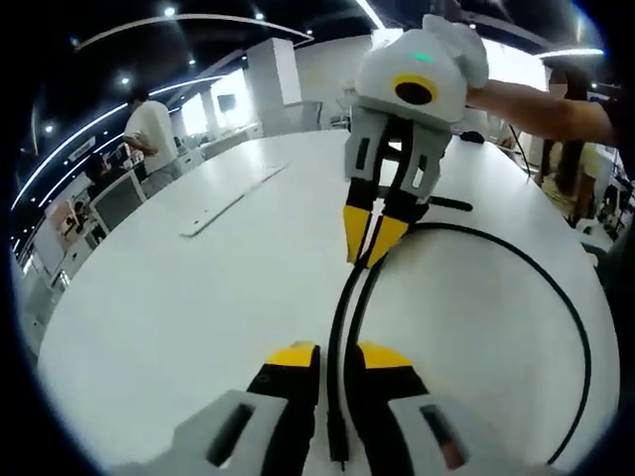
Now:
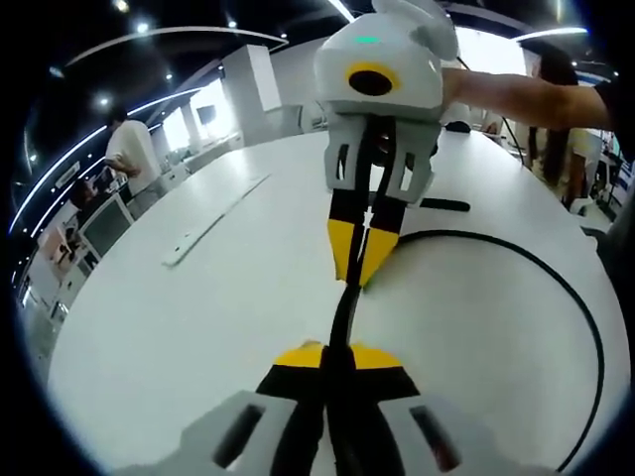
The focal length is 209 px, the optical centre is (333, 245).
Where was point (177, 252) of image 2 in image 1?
[195, 225]
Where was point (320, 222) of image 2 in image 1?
[336, 209]
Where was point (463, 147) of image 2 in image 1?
[474, 155]
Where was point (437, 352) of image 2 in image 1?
[431, 326]
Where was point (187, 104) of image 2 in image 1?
[207, 91]
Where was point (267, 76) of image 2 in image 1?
[289, 71]
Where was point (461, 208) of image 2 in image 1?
[464, 208]
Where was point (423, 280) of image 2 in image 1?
[423, 263]
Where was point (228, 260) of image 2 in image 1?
[245, 234]
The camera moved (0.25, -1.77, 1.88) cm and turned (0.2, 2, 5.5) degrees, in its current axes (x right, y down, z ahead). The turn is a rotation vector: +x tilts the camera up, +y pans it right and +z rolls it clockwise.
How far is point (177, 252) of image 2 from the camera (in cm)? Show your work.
In image 1: (195, 225)
Lens distortion: too large to triangulate
Depth: about 24.7 cm
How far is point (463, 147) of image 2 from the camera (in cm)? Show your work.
In image 1: (474, 155)
Lens distortion: too large to triangulate
Depth: about 40.0 cm
